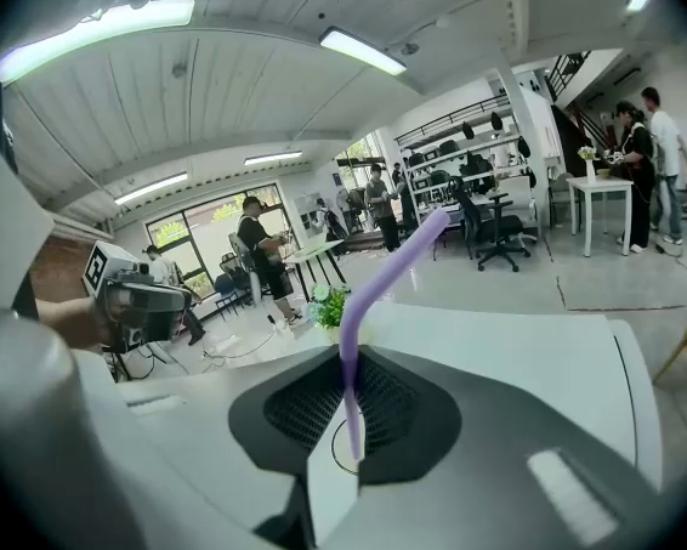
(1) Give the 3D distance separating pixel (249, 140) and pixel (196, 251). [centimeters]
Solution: roughly 313.8 centimeters
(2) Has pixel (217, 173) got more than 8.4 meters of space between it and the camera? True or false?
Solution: false
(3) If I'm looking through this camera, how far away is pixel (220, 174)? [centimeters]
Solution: roughly 348.3 centimeters
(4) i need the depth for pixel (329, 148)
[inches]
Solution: roughly 164.5 inches
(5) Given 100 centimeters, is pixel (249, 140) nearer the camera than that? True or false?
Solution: false
